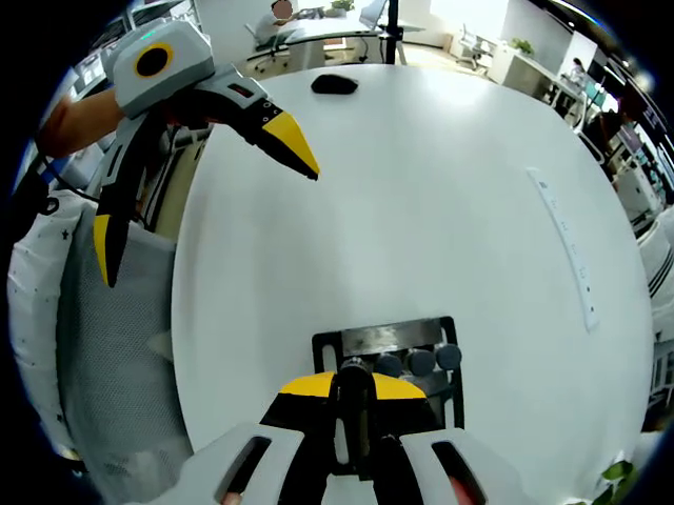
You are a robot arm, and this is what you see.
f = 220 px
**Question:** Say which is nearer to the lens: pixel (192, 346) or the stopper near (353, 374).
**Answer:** The stopper near (353, 374).

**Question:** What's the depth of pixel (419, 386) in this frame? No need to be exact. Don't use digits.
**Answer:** One hundred forty-six millimetres.

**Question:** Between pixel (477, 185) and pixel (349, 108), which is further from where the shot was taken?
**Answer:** Pixel (349, 108).

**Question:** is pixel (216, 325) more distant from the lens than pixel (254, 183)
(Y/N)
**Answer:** N.

